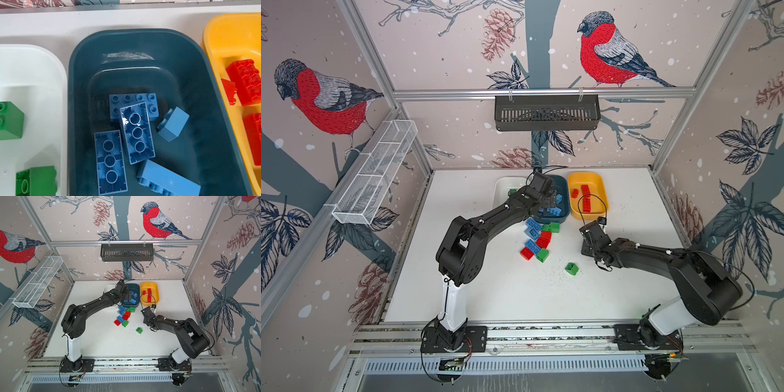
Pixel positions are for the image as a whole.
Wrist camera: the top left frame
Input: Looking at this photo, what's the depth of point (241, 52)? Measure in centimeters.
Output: 31.3 centimeters
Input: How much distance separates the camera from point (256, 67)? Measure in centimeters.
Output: 31.0 centimeters
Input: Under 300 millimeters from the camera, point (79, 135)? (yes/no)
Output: yes
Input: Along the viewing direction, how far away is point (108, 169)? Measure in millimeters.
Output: 195 millimeters
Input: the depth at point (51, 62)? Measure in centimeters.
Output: 19.4 centimeters
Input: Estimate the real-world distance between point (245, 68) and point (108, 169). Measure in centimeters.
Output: 24.6 centimeters
